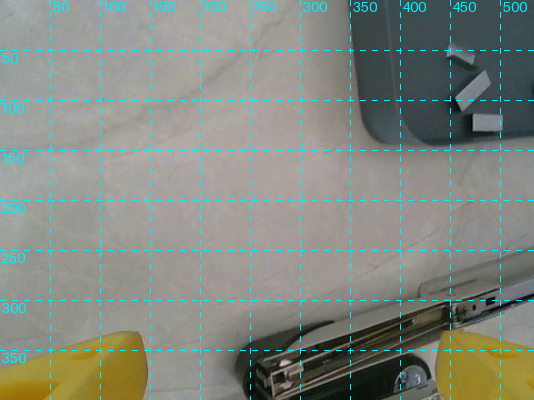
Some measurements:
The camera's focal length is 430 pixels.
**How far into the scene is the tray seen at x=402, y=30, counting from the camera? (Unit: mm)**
Roughly 281 mm.

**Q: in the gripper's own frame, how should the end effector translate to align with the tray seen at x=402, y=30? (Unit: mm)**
76 mm right, then 47 mm up.

